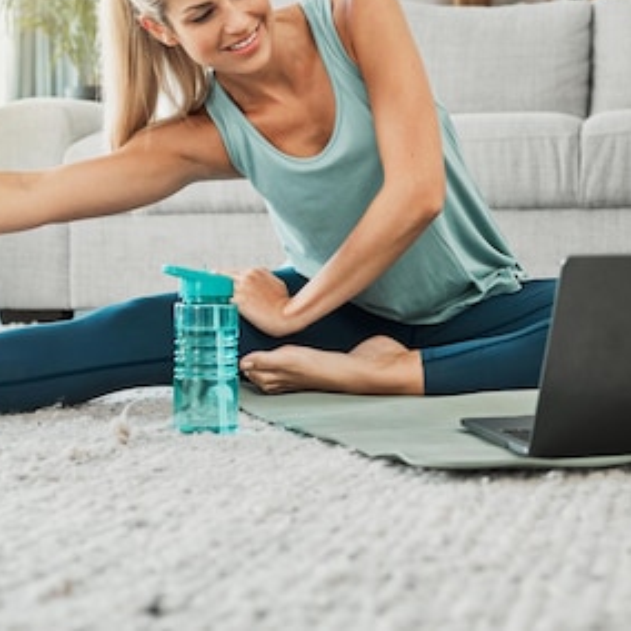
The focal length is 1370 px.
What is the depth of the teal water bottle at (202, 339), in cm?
142.6
